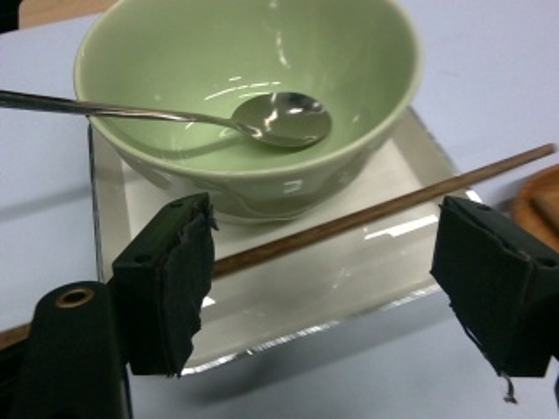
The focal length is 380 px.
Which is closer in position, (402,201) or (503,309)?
(503,309)

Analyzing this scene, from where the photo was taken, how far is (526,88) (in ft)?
0.693

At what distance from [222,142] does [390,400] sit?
130 millimetres

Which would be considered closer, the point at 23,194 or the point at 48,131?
the point at 23,194

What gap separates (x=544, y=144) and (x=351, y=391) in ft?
0.518

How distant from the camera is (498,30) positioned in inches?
9.50

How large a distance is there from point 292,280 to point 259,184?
0.060 metres

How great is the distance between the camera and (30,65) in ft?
0.781

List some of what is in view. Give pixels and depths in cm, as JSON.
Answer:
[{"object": "thin wooden stick", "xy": [372, 213], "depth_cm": 16.8}, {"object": "pale green bowl", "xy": [182, 53], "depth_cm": 17.5}, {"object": "metal spoon", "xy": [283, 119], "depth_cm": 17.9}, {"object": "square white plate", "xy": [313, 280], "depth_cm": 15.4}]

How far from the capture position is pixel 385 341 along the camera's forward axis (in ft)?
0.462

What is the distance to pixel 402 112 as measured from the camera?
0.372ft

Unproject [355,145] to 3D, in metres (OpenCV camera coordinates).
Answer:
(0.021, -0.018, 0.105)

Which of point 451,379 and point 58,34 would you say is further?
point 58,34

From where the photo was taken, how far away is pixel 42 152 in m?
0.200

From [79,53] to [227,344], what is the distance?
117mm

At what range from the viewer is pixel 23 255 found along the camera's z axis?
169mm

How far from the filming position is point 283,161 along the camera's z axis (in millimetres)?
178

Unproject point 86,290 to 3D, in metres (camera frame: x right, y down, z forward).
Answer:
(-0.034, 0.014, 0.067)
